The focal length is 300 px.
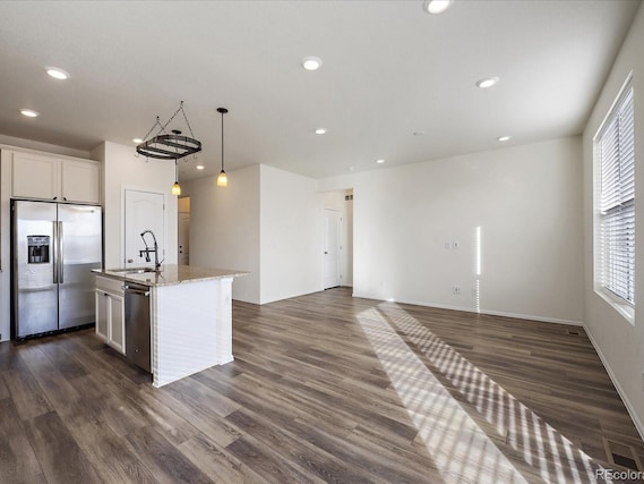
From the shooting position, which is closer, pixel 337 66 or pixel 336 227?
pixel 337 66

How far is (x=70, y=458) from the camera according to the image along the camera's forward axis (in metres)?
1.70

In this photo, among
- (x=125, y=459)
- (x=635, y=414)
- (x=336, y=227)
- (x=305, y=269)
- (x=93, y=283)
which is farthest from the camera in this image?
(x=336, y=227)

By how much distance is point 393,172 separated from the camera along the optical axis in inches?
250

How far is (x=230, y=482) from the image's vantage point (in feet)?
5.18

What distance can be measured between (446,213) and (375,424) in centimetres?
448

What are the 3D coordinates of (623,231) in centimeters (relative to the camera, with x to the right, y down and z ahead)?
(270, -9, 287)

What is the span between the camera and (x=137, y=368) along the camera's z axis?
2.91 meters

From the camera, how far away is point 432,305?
19.3ft

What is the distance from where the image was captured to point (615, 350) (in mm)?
2816

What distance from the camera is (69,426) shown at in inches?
78.2

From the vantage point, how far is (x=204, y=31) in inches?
84.8

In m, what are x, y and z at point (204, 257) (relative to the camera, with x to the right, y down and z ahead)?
(-2.74, 0.37, 6.86)

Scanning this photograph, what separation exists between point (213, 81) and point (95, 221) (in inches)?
118

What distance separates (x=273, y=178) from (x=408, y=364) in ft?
14.4

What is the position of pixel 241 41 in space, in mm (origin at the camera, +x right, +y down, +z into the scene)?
(-619, -1529, 2279)

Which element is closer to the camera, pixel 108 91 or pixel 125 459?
pixel 125 459

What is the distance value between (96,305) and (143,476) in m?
2.67

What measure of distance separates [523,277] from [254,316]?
441 cm

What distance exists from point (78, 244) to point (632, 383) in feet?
20.0

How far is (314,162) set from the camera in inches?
231

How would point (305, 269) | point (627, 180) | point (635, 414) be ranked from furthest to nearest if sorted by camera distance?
point (305, 269), point (627, 180), point (635, 414)

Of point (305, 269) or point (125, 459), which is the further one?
point (305, 269)
